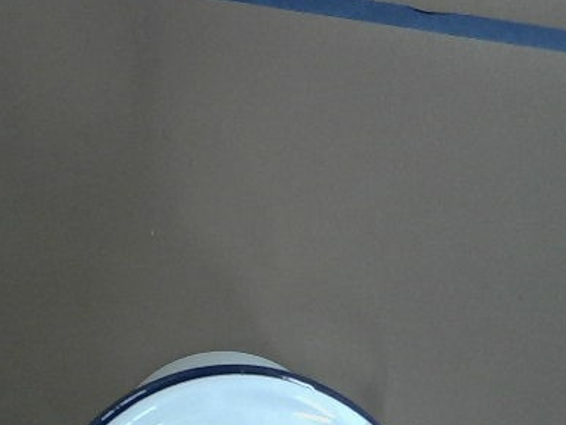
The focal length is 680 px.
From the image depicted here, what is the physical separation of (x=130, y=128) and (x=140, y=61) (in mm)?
29

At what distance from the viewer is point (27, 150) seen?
0.279 m

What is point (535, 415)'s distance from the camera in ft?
0.968

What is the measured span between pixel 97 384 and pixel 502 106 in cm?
20.7

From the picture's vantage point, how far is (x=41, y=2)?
28.5 cm

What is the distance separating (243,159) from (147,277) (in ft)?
0.209

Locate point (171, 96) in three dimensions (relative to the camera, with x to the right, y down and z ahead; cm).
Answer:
(-4.7, -4.9, 28.8)

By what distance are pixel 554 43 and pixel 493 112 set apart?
4.0cm

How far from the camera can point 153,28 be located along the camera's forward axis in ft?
0.950

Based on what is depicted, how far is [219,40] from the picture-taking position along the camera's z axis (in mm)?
293

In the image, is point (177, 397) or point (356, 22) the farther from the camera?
point (356, 22)

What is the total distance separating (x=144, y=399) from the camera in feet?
0.590

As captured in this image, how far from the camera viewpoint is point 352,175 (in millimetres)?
294

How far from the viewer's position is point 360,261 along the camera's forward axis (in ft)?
0.957

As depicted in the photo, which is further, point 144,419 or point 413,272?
point 413,272

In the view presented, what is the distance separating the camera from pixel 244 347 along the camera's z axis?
28.3cm

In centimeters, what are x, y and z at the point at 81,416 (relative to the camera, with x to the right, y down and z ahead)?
(-8.3, 8.5, 27.2)

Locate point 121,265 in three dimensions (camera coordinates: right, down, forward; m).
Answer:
(-0.067, 0.022, 0.280)

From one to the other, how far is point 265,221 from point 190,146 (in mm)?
45

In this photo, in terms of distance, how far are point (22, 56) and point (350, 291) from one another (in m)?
0.170
